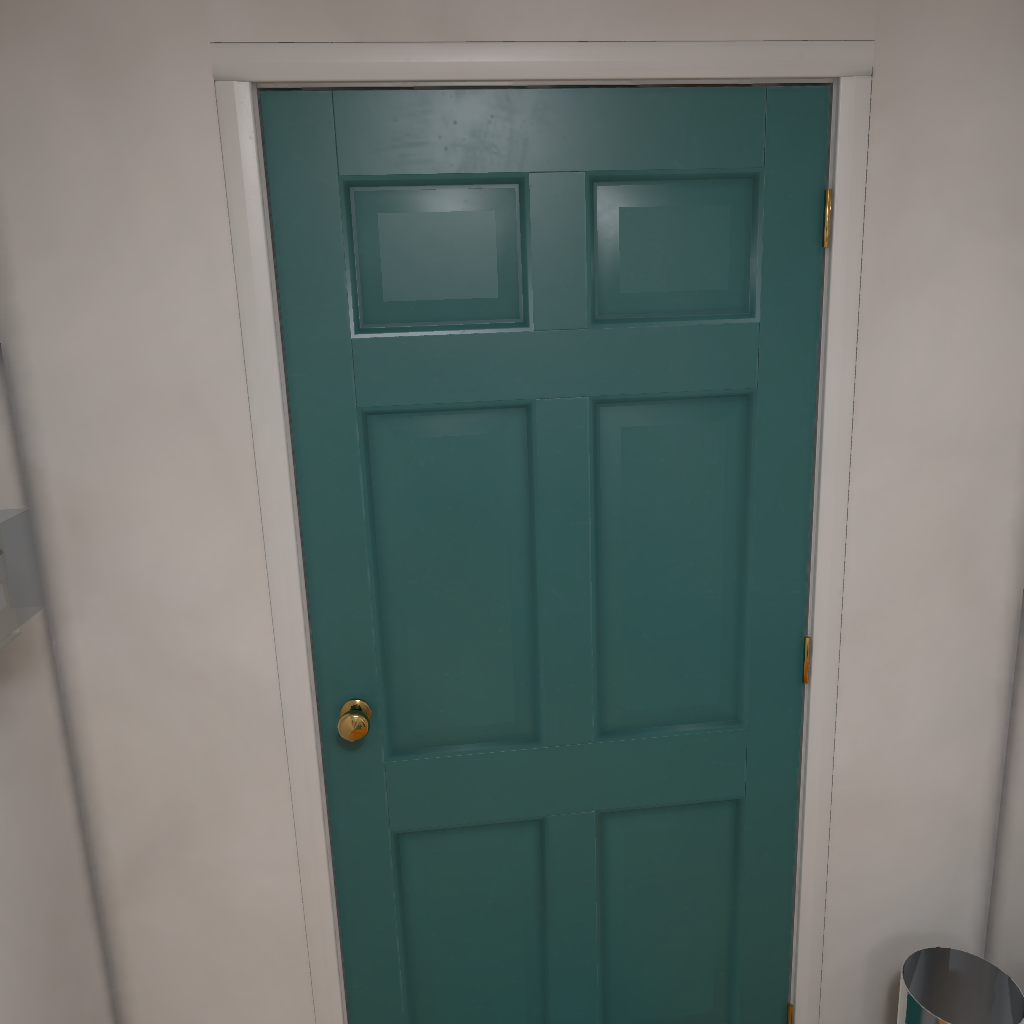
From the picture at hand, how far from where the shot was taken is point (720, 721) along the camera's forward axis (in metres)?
1.57

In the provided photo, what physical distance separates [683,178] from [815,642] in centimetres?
83.9

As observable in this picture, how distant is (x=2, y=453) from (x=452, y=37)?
90.2 centimetres

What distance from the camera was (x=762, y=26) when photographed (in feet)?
4.20

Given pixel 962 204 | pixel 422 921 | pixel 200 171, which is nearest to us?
pixel 200 171

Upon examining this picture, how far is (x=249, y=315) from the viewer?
4.223 ft

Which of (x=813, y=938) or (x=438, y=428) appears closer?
(x=438, y=428)

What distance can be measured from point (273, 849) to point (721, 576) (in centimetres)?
93.1

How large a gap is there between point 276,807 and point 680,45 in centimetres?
140.9

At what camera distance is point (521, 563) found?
145.3 centimetres

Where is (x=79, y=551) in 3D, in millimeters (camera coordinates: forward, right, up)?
(1337, -687, -63)

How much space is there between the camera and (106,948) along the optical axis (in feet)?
4.91

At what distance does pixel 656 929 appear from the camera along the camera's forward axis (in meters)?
1.65

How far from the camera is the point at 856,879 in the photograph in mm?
1652

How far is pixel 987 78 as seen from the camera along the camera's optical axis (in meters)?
1.34

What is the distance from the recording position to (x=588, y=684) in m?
1.51

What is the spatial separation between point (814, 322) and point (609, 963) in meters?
1.27

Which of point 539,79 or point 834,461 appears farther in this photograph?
point 834,461

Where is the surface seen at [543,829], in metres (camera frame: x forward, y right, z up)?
(1.571, 0.059, -0.593)

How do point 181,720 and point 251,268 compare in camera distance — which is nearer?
point 251,268

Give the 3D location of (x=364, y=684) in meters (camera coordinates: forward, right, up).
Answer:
(1.460, -0.256, -0.299)

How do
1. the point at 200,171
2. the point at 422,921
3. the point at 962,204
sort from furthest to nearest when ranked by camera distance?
the point at 422,921 → the point at 962,204 → the point at 200,171

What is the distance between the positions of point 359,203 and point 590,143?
0.37 meters
